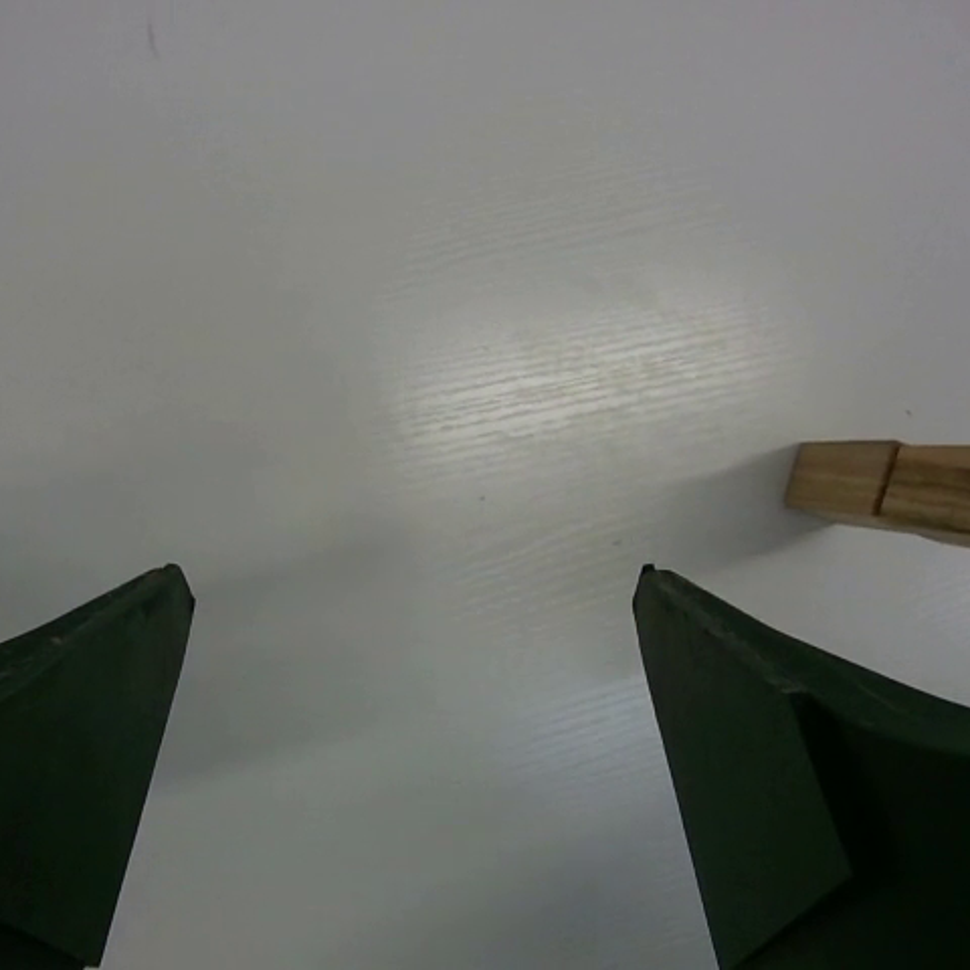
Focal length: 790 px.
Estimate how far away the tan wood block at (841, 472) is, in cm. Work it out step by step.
Actual size ≈ 3.2 cm
Edge pixels: (827, 518), (851, 441)
Size in the image = √((851 - 827)² + (518 - 441)²) = 81 px
Depth = focal length × actual size / size in the image = 790 × 3.2 / 81 = 31.2 cm
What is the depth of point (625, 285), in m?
0.330
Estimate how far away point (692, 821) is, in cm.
11.8
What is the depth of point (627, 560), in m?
0.335
